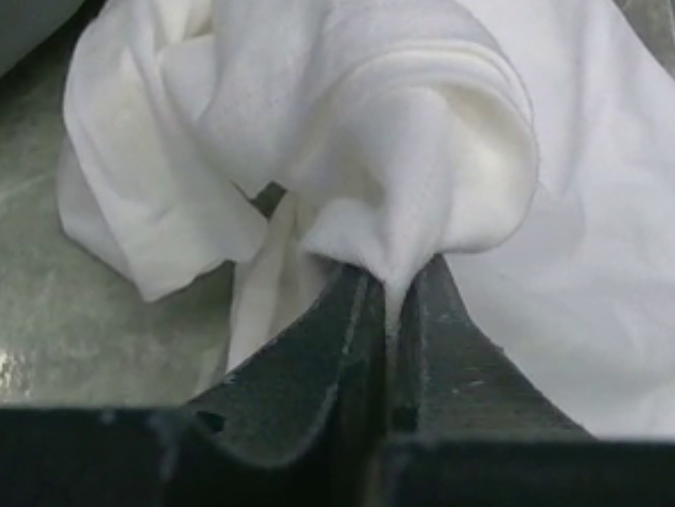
[request] I want to know how far the spot at 281,309 is from the camera. (Unit: centimeters) Answer in JSON.
[reply] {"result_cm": 29.5}
[request] I want to know how far the spot at 181,147 is from the camera. (Unit: centimeters) Answer in JSON.
[reply] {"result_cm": 27.4}
[request] I want to know how far the spot at 489,195 is from the camera. (Unit: centimeters) Answer in JSON.
[reply] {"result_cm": 15.3}
[request] I want to know how far the spot at 220,464 is from the camera. (Unit: centimeters) Answer in JSON.
[reply] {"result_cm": 4.3}
[request] I want to know how far the spot at 140,218 is from the camera. (Unit: centimeters) Answer in JSON.
[reply] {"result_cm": 28.1}
[request] I want to know how far the spot at 653,113 is from the camera. (Unit: centimeters) Answer in JSON.
[reply] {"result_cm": 38.5}
